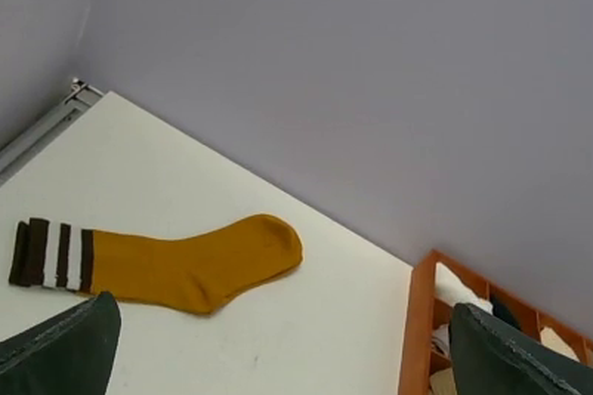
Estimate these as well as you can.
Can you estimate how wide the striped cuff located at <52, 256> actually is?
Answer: ~67 mm
